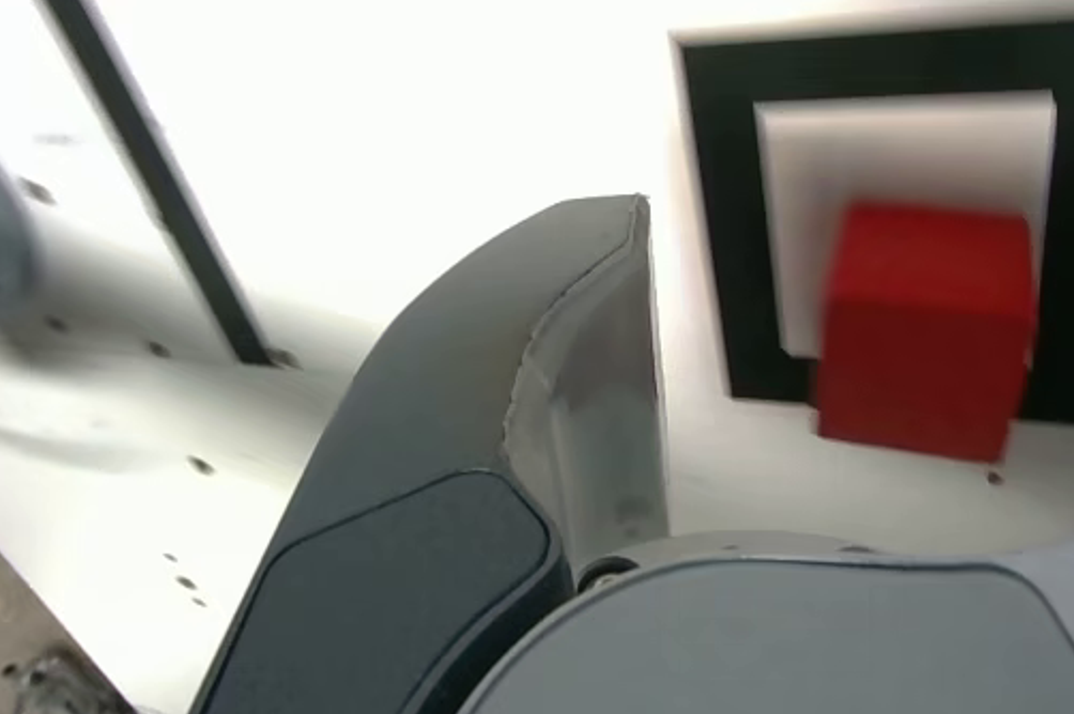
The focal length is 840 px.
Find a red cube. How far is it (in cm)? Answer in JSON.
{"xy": [929, 313], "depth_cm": 16.6}
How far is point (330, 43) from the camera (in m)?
0.22
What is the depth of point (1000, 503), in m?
0.23
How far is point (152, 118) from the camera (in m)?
0.25
